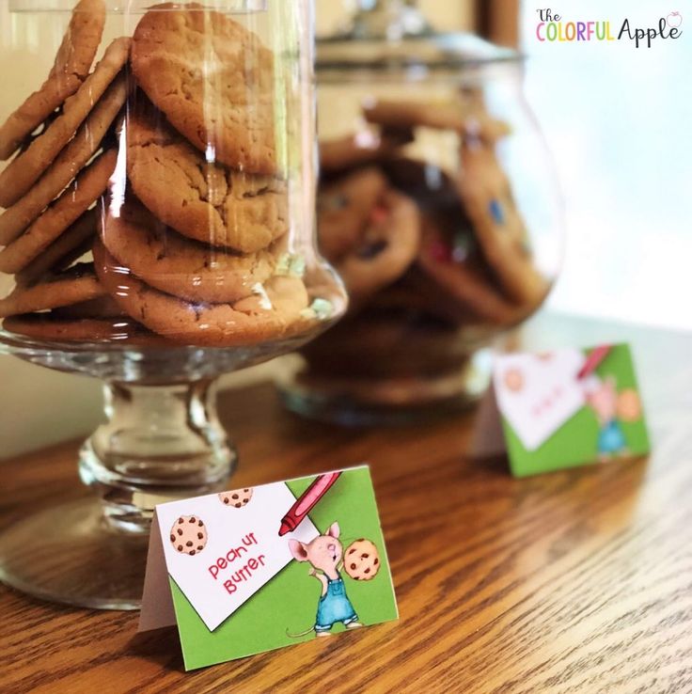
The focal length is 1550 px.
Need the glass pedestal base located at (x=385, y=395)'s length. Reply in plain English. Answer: The object referred to as the glass pedestal base located at (x=385, y=395) is roughly 12.8 cm long.
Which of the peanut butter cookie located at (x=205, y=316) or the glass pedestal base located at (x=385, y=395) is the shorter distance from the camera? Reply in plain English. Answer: In the depth comparison of the peanut butter cookie located at (x=205, y=316) and the glass pedestal base located at (x=385, y=395), the closer one is the peanut butter cookie.
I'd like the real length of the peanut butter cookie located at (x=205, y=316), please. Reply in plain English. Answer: Based on the photo, the length of the peanut butter cookie located at (x=205, y=316) is estimated at 8.5 cm.
